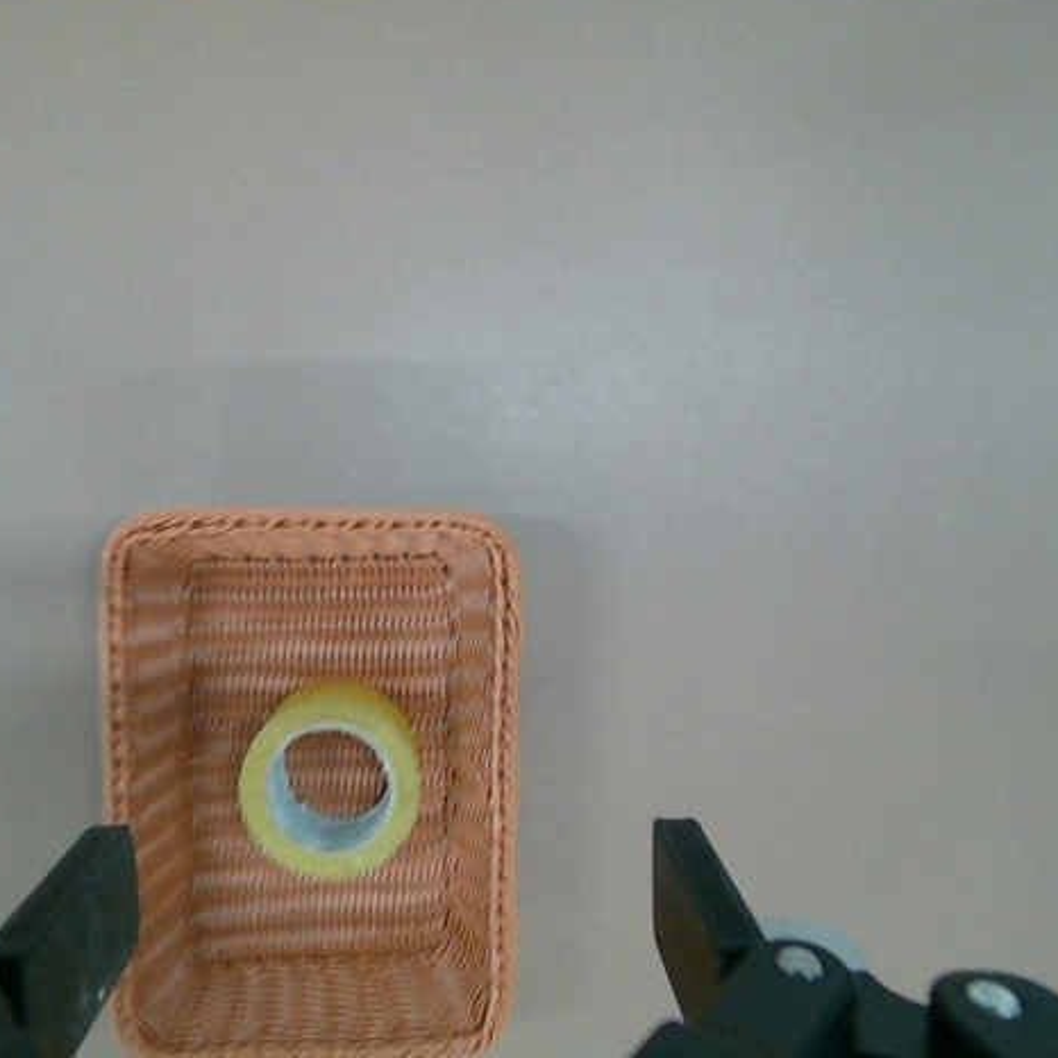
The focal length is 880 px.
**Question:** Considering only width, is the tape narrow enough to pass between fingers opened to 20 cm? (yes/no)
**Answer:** Yes

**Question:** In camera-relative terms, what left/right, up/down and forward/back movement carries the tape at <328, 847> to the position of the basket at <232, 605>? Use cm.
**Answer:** Left 6.5 cm, up 15.0 cm, forward 2.2 cm

